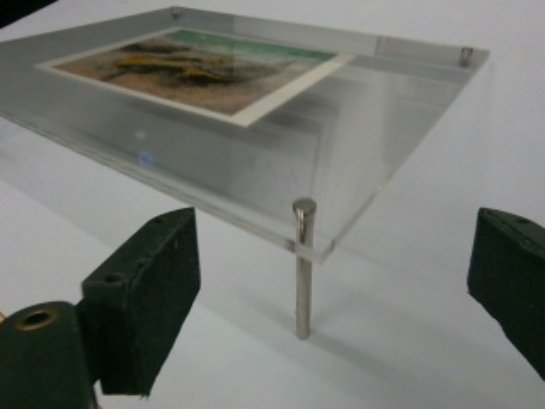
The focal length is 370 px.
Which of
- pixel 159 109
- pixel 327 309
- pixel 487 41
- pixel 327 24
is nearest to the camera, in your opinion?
pixel 327 309

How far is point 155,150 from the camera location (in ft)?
0.54

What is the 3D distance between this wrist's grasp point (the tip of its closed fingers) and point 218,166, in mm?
61

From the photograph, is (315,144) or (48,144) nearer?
(315,144)

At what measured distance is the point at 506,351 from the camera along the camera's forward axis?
0.14 meters

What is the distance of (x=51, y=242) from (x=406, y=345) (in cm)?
20.2

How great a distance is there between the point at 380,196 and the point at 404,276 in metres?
0.05

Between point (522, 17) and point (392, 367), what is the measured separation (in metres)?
0.31

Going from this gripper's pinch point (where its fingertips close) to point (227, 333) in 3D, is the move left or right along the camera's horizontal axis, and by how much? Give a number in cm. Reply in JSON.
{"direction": "left", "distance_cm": 3.8}

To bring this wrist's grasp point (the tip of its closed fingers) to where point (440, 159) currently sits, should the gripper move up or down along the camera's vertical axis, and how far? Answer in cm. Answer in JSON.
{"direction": "up", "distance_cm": 3.3}

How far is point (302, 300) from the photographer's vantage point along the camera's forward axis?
5.70 inches

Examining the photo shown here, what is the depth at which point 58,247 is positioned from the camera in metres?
0.22

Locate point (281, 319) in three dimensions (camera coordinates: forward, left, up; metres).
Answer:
(0.166, -0.005, -0.051)

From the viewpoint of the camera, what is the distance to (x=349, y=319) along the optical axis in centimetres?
15.9

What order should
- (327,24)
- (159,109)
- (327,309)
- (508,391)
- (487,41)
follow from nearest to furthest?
(508,391), (327,309), (159,109), (487,41), (327,24)

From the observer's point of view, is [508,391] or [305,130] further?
[305,130]

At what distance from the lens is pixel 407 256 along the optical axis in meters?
0.17

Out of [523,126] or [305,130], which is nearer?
[305,130]

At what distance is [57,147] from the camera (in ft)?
0.96

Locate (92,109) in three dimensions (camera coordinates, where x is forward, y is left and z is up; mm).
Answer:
(200, 93, 49)

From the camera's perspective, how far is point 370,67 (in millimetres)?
241

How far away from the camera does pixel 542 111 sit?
21.7 cm

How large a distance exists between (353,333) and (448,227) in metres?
0.07

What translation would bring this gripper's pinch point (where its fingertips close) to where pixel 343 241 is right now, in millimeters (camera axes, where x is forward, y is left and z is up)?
(75, -18, -12)

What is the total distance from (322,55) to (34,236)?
0.718 feet

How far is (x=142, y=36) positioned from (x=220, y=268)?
225 mm

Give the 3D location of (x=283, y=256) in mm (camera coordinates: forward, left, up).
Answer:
(187, -6, -26)
